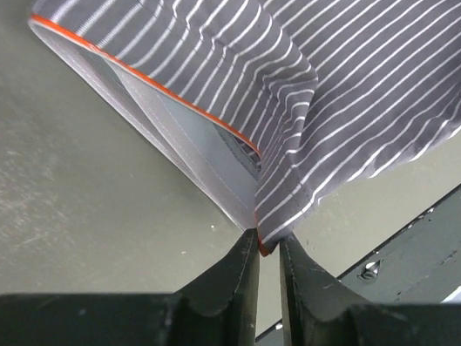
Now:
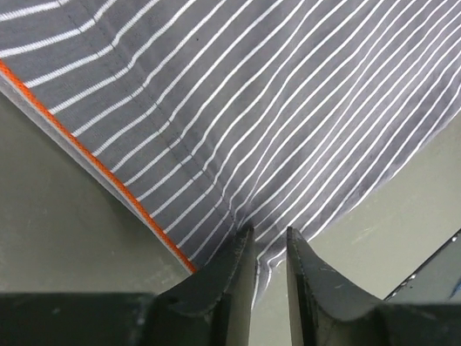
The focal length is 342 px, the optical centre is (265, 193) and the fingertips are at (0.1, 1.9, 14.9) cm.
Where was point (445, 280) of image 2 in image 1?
out of view
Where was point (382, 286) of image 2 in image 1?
[400, 214]
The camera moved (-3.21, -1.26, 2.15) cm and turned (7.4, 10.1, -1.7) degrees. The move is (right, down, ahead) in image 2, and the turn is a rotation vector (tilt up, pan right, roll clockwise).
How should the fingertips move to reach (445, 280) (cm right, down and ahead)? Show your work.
Same point in image 1: out of view, so can't triangulate
Depth by eye ~ 29.5 cm
Right of the camera ~ 15.7 cm
Down from the camera ~ 7.6 cm
From the fingertips = (right, down, depth) - fingertips = (15.7, 7.6, 29.5) - (0.1, 1.9, 14.9) = (15.6, 5.7, 14.6) cm
Is that point where the fingertips would close? no
